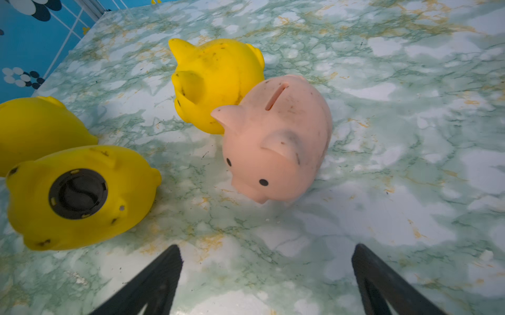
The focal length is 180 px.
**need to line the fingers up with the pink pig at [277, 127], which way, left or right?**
Right

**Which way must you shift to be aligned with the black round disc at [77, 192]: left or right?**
Left

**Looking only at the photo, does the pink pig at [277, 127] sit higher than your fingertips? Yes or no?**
Yes

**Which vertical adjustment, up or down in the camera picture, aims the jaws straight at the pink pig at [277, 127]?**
Up

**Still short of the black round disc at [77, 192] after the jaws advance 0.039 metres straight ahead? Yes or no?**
Yes

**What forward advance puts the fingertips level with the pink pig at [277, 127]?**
Approx. 0.065 metres

